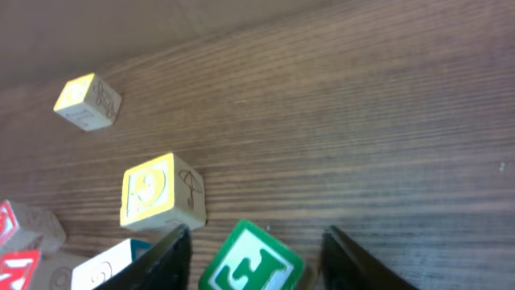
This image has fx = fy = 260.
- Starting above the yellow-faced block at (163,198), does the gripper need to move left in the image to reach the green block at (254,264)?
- No
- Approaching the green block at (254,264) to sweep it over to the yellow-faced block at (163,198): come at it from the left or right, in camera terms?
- Right
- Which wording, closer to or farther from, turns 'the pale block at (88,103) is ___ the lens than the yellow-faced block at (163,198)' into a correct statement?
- Farther from
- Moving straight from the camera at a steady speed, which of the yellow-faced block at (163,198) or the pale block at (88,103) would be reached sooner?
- The yellow-faced block
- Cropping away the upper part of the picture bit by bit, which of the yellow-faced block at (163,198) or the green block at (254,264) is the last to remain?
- The green block
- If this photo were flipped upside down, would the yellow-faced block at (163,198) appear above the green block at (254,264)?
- No
